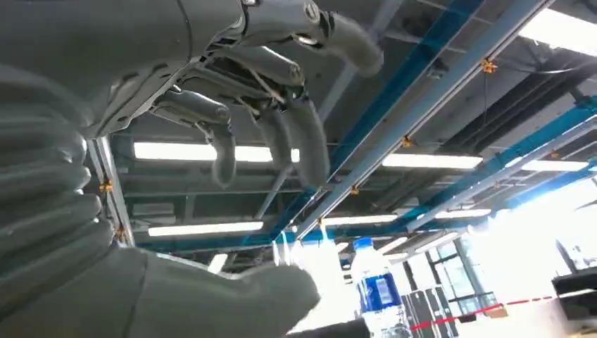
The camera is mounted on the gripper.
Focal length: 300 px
the spot at pixel (274, 182) depth: 3.1m
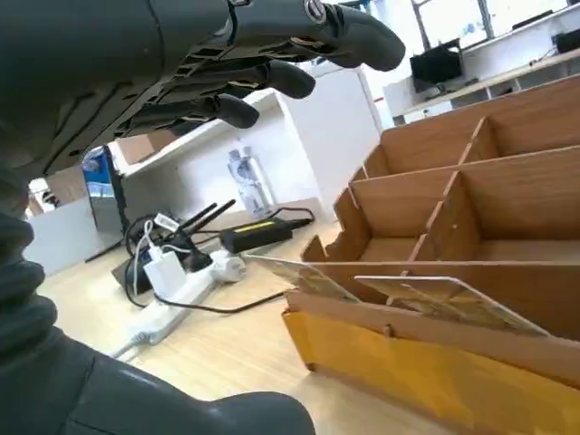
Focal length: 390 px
the spot at pixel (379, 396) depth: 0.2m
